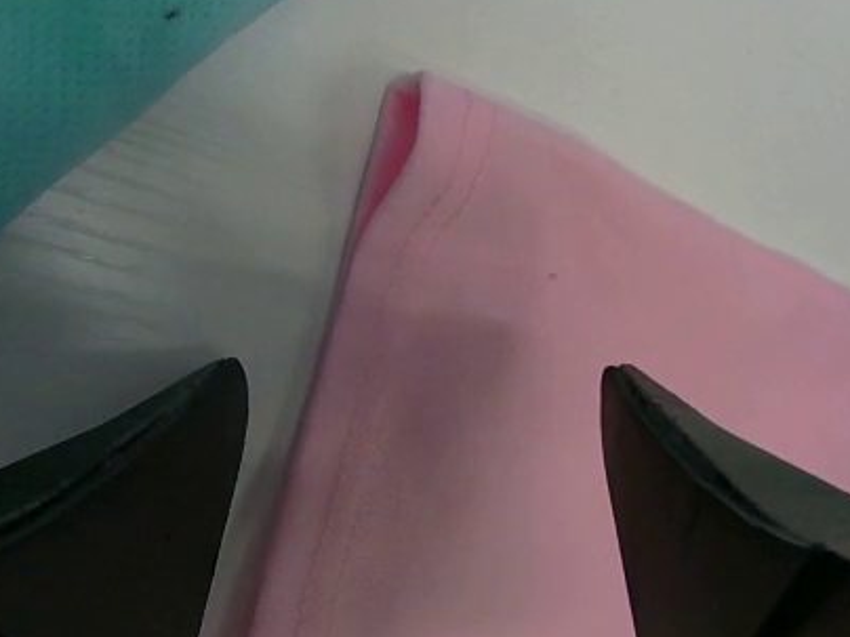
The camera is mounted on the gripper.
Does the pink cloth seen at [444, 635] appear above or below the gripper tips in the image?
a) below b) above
a) below
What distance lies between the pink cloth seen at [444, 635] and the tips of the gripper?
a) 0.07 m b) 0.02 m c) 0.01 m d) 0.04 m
a) 0.07 m
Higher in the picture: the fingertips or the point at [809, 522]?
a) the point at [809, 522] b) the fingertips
b) the fingertips
